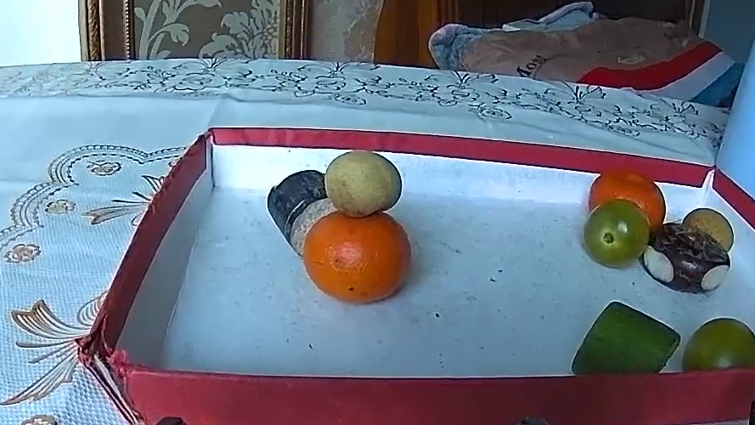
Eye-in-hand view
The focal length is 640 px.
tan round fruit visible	true
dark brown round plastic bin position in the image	not in the image
